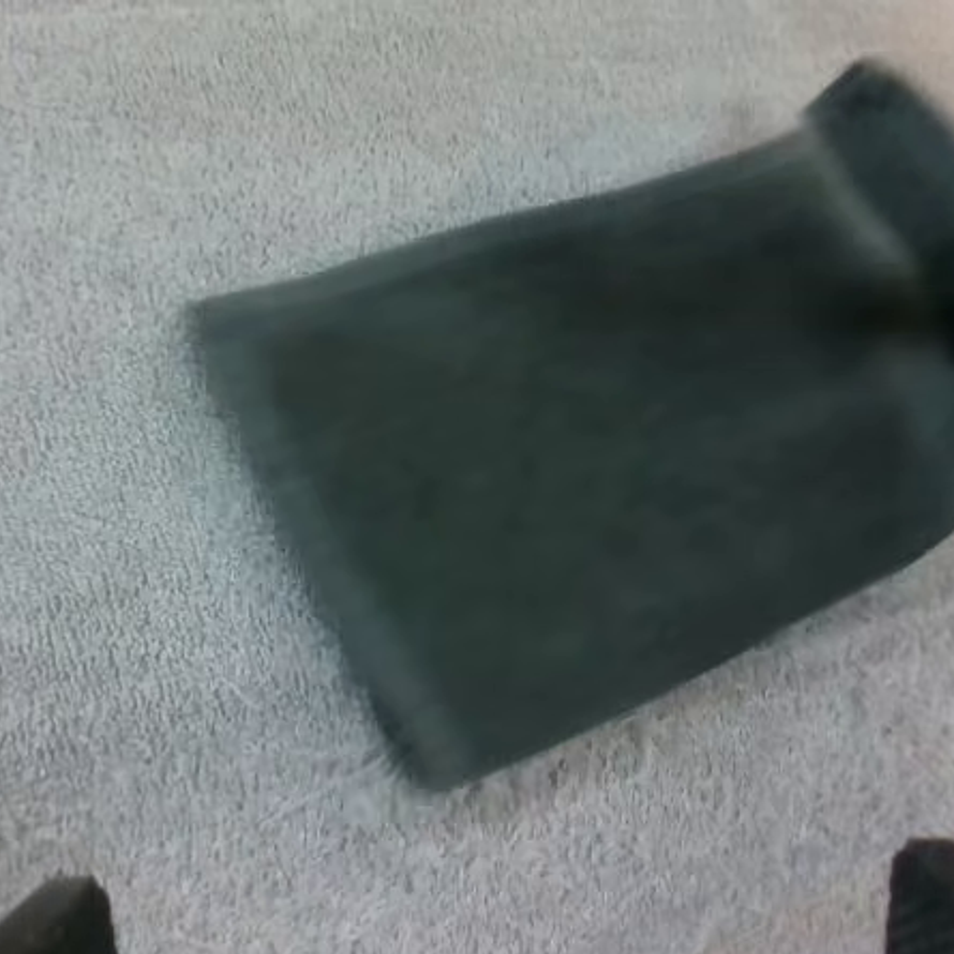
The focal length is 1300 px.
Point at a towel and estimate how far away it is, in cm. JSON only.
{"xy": [584, 474], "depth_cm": 34.6}
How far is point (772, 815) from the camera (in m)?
0.39
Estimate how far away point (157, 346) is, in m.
0.34
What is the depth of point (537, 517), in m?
0.35
